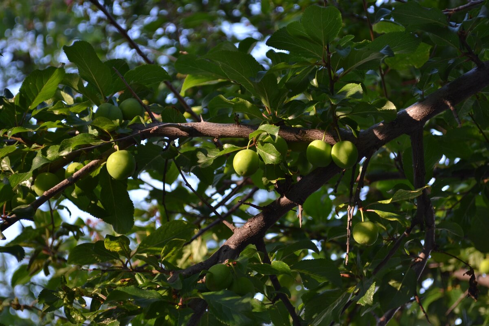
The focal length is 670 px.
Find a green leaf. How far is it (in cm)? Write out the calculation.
Position in the image: (116, 203)
Opposite edges: (104, 168), (125, 232)
Apparent size = √((125 - 104)² + (232 - 168)²) = 67 px
True size ≈ 7.0 cm
Distance = focal length · true size / apparent size = 670 · 7.0 / 67 = 70.0 cm
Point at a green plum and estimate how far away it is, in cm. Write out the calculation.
Position in the image: (120, 164)
Opposite edges: (112, 177), (129, 153)
Apparent size = √((129 - 112)² + (177 - 153)²) = 29 px
True size ≈ 2.8 cm
Distance = focal length · true size / apparent size = 670 · 2.8 / 29 = 64.7 cm
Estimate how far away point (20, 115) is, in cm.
69.8
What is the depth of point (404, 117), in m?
0.65
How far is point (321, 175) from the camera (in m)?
0.65
